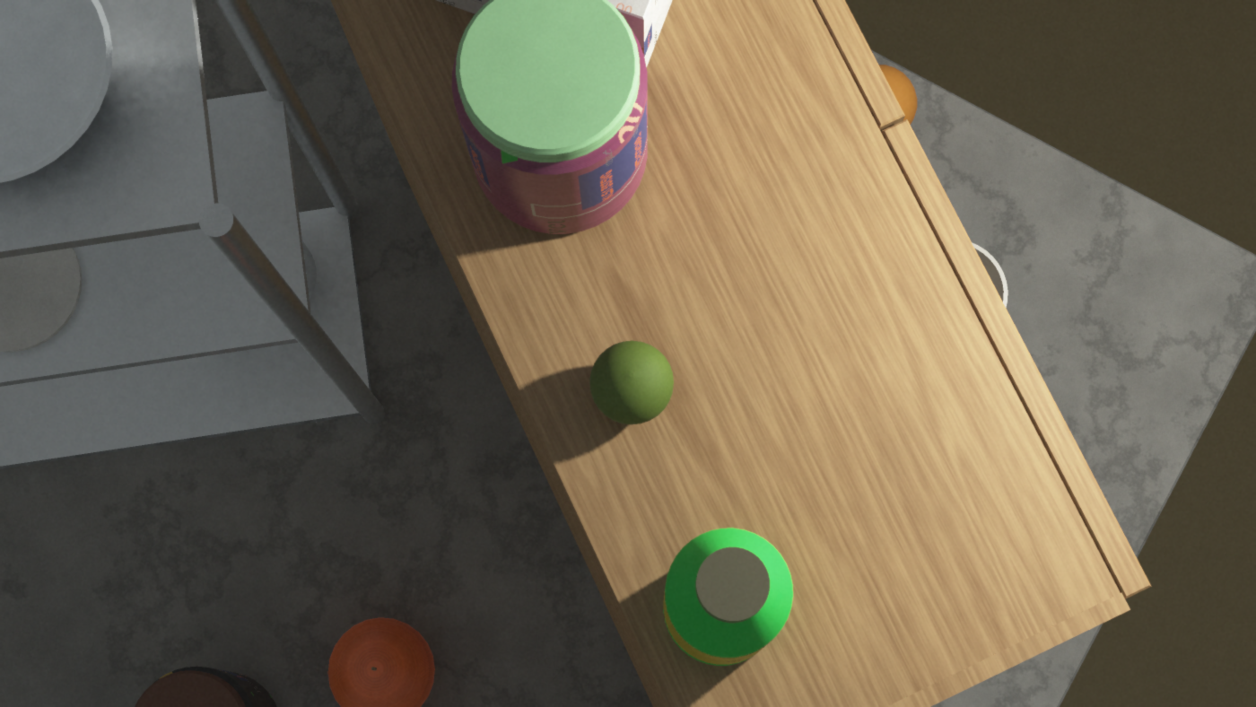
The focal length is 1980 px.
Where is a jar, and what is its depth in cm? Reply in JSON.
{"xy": [553, 110], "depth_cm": 85.0}
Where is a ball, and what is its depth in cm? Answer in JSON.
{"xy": [632, 382], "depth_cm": 91.6}
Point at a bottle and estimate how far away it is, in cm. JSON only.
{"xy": [727, 596], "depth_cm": 79.9}
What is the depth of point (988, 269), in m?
1.450
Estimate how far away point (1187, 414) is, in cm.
151.1
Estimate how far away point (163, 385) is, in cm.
151.3
